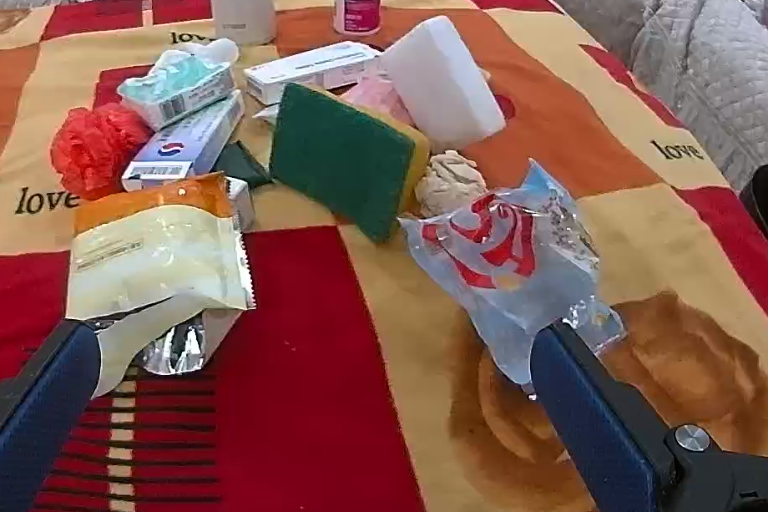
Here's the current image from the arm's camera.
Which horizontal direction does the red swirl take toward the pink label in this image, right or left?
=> Left.
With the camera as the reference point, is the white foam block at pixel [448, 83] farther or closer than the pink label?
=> Closer.
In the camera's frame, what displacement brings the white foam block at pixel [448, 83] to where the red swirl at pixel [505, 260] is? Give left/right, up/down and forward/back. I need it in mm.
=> Right: 1 mm; down: 102 mm; back: 98 mm.
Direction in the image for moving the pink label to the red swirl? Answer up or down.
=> Down.
